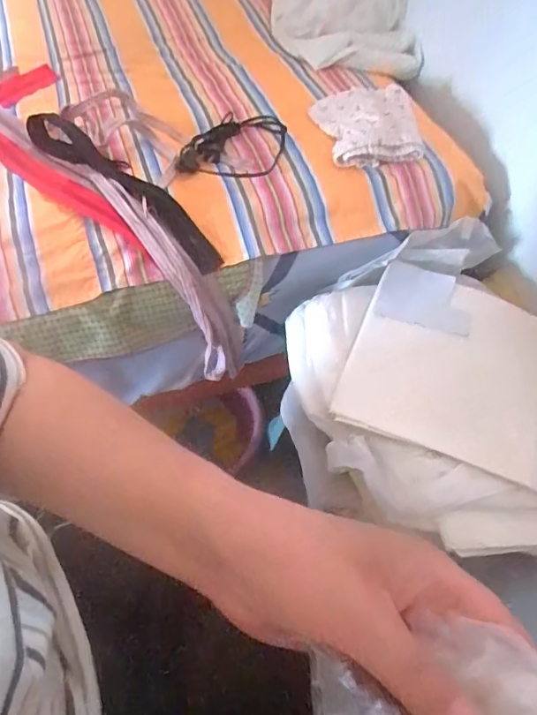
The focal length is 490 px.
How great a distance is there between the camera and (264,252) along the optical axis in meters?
0.60

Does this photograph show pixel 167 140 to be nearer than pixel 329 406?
No

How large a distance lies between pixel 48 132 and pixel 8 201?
0.382ft

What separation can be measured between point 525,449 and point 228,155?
513 millimetres

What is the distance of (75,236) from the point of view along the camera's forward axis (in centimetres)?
57.4

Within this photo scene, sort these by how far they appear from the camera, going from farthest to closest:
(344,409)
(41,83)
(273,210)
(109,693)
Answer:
(41,83), (273,210), (344,409), (109,693)

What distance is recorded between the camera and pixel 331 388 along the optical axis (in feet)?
1.87

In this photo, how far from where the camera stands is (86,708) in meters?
0.33

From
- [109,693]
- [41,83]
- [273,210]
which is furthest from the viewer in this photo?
[41,83]

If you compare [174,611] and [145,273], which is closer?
[174,611]

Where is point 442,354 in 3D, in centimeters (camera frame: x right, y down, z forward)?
(21.3, -0.4, 59.7)

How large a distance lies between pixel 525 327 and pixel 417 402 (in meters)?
0.20

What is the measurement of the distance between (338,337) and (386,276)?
115mm

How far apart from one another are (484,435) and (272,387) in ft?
1.25

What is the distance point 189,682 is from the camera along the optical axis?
0.41 metres

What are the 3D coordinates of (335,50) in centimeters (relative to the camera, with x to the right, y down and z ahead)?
(10.5, -48.3, 77.0)

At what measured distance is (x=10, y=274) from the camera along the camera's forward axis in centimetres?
55.9

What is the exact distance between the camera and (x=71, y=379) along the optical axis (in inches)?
12.21

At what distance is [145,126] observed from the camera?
654 mm

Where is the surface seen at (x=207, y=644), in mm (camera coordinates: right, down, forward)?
(-52, 246, 418)

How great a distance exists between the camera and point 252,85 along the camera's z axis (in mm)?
767

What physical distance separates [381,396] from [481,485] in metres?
0.14

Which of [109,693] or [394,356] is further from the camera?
[394,356]
